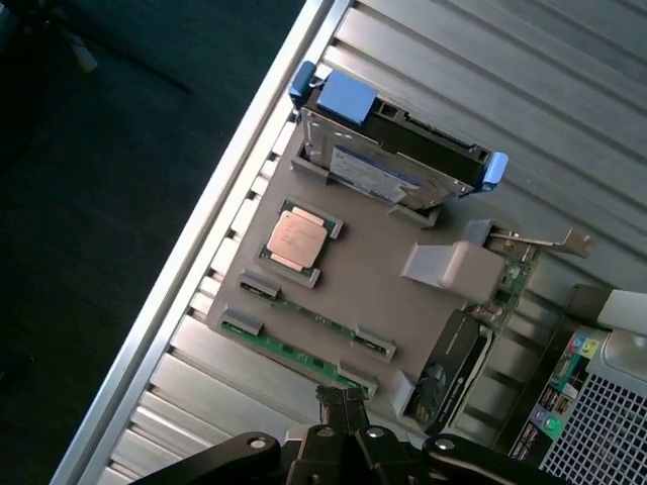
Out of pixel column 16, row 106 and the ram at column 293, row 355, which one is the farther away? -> pixel column 16, row 106
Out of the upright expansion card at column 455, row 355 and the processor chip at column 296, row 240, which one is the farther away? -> the processor chip
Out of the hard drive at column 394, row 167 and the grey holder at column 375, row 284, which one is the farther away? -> the grey holder
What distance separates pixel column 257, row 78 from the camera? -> 121.8 cm
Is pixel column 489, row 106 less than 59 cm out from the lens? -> yes
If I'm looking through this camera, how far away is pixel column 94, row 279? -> 120.2 cm
